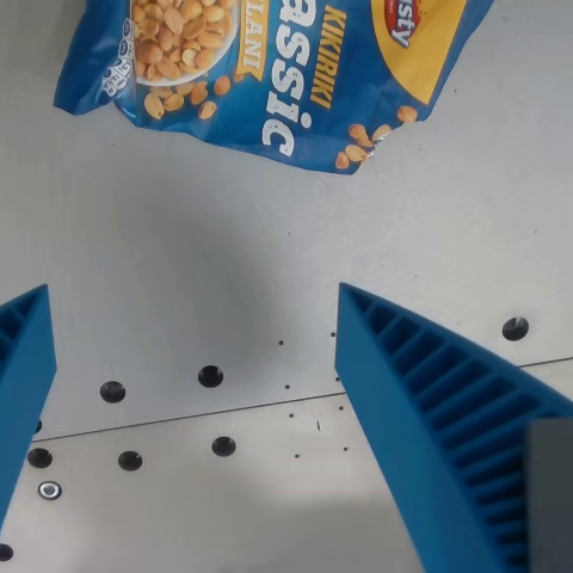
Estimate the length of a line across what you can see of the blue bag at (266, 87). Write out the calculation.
Physical size ~ 20.9 cm
Endpoints: (56, 87), (442, 87)
Size in the image = 442 - 56 = 386 px
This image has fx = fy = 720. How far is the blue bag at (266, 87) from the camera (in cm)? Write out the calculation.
Depth = focal length * physical size / size in the image = 720 * 20.9 / 386 = 39.0 cm
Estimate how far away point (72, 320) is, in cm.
48.9
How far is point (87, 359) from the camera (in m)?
0.50
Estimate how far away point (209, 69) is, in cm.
41.5
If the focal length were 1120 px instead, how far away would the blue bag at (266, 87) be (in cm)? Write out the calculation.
Depth = focal length * physical size / size in the image = 1120 * 20.9 / 386 = 60.6 cm
